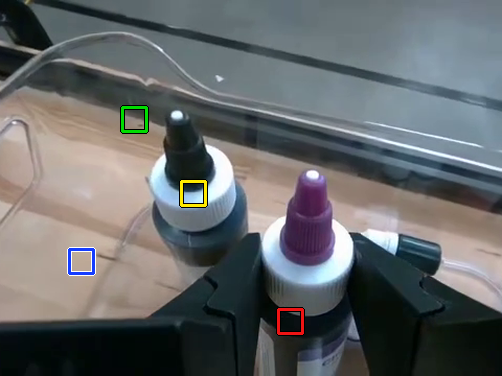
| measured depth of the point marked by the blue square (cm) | 20.2 |
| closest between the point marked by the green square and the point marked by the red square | point marked by the red square |
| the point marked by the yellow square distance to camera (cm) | 11.3 |
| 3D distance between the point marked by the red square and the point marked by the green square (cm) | 21.8 |
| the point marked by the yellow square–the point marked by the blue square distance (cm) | 12.5 |
